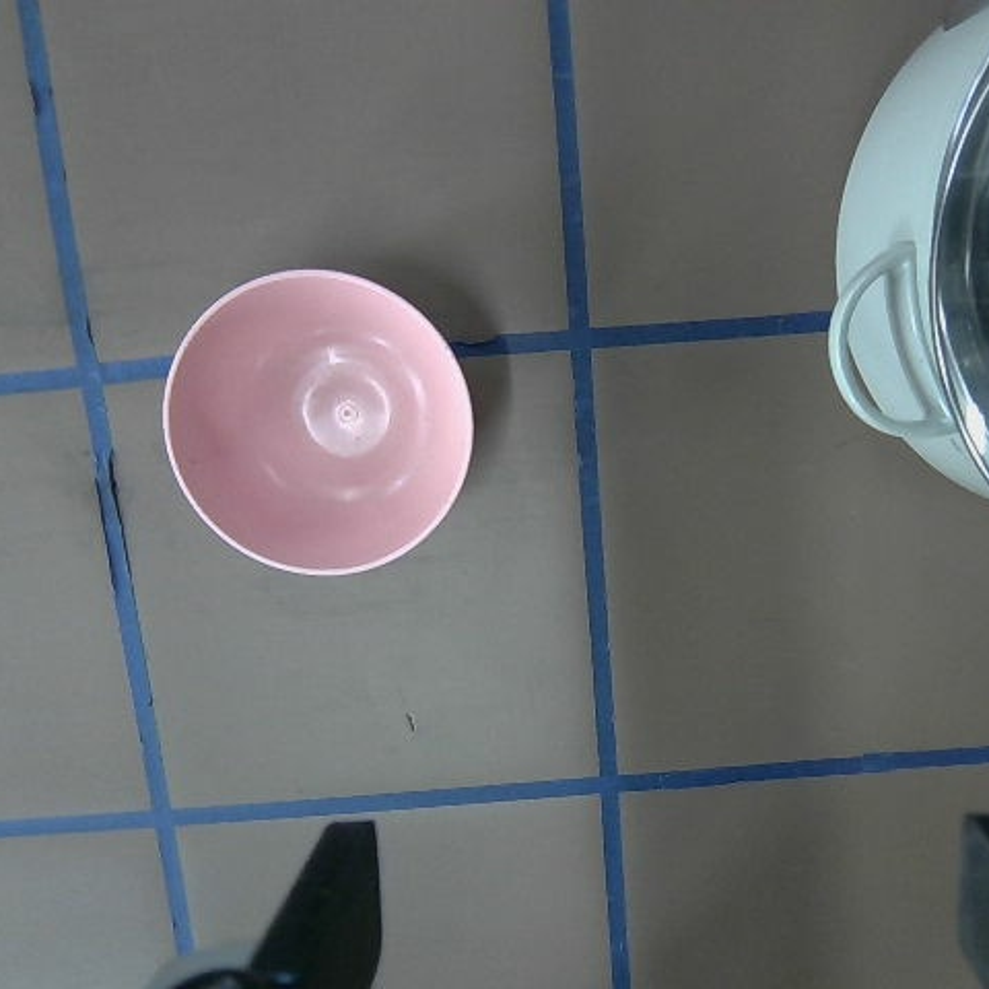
lateral correction for the pink bowl at (316, 406): left
the pink bowl at (316, 406) vertical misalignment, end effector frame: up by 2.7 in
jaw tips to the pink bowl at (316, 406) forward along the approach axis: 12.2 in
